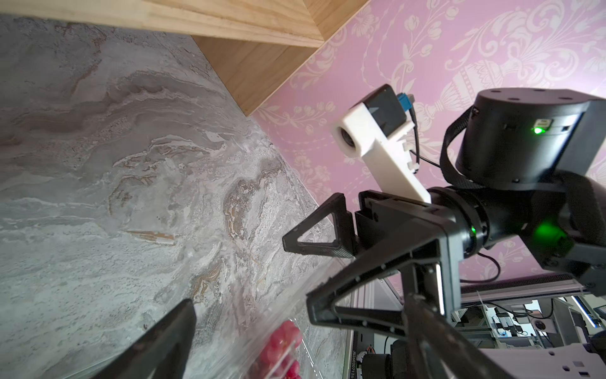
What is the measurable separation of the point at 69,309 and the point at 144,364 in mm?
197

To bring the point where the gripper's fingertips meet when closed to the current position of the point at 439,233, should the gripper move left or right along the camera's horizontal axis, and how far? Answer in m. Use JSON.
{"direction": "right", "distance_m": 0.071}

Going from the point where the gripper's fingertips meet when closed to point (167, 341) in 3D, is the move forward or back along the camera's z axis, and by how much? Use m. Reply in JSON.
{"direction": "back", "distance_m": 0.020}

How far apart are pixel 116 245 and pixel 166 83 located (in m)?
0.247

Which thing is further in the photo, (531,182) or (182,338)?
(531,182)

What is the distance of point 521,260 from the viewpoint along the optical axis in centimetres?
55.7

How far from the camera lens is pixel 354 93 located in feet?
1.571

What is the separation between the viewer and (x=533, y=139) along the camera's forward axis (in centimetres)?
13.6

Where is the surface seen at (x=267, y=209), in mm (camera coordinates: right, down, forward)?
(-64, 42, 414)

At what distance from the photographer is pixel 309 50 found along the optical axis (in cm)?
36.9

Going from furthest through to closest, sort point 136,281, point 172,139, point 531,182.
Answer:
point 172,139, point 136,281, point 531,182

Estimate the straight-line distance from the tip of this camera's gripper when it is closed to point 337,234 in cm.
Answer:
13.9

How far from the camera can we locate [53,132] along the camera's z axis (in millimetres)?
216

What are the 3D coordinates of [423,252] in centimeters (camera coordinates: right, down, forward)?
(6.5, 3.3, 11.2)

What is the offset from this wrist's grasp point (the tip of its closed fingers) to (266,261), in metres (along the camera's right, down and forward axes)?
(-0.058, 0.070, 0.268)

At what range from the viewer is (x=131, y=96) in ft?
0.957

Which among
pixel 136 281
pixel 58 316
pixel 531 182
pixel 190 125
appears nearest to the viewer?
pixel 531 182

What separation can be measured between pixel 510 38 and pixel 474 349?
0.517 metres

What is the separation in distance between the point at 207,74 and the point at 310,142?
0.274 meters

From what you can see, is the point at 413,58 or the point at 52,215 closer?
the point at 52,215

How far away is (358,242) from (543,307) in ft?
2.593

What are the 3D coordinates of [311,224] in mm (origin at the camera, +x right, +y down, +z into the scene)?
(11, 36, 216)

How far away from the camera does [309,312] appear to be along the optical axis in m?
0.119

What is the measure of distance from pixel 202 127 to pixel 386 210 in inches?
13.01

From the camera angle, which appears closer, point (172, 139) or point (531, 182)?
point (531, 182)

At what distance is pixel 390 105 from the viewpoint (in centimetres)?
15.3

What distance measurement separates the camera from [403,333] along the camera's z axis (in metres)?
0.119
